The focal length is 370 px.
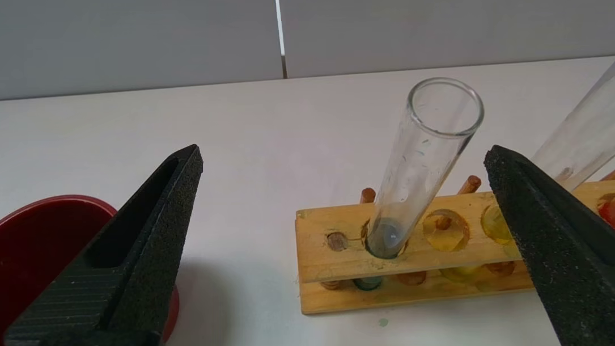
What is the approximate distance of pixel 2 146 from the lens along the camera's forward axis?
328mm

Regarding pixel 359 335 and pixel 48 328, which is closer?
pixel 48 328

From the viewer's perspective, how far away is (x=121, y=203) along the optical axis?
0.294 meters

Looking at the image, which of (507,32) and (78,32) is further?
(507,32)

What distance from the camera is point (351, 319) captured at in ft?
0.801

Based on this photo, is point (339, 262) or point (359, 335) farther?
point (359, 335)

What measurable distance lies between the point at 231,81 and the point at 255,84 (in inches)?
0.95

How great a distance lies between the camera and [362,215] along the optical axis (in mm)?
184

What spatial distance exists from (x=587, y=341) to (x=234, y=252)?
226 mm

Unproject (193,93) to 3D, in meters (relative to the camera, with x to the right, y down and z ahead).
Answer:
(-0.111, -0.078, 0.357)

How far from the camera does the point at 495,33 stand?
0.335 m

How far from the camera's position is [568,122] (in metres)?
0.118

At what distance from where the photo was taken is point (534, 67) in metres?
0.365

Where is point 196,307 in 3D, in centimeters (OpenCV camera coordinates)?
(-7.5, 9.1, 25.0)

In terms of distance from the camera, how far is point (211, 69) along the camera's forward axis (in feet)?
1.135

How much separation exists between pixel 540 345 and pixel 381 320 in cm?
10.2

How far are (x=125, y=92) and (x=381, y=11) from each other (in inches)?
10.01
